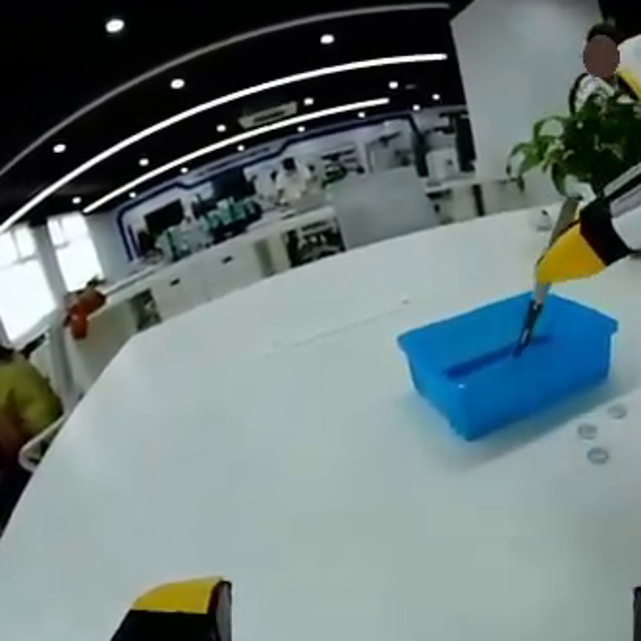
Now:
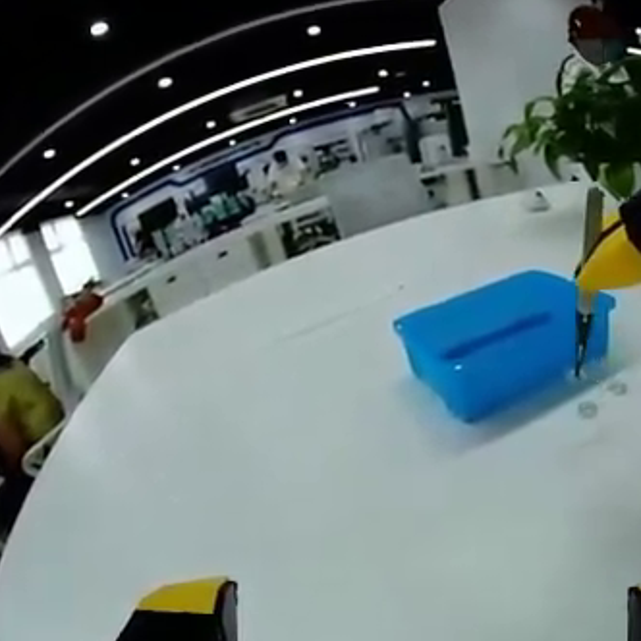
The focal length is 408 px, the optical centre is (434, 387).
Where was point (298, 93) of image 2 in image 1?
[308, 101]
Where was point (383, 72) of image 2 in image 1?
[393, 84]
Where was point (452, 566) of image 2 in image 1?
[449, 582]
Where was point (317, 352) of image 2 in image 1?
[320, 363]
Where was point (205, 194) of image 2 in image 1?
[212, 198]
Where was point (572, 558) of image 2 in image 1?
[568, 578]
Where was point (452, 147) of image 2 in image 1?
[459, 162]
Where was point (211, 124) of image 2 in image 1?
[221, 128]
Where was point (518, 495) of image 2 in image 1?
[516, 513]
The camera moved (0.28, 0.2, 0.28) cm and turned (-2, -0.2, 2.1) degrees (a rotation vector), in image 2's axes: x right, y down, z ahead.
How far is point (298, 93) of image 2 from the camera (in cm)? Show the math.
In image 1: (308, 101)
Lens distortion: too large to triangulate
Depth by eye ≈ 372.9 cm
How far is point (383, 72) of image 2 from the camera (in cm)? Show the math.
In image 1: (393, 84)
Lens distortion: too large to triangulate
Depth by eye ≈ 380.0 cm
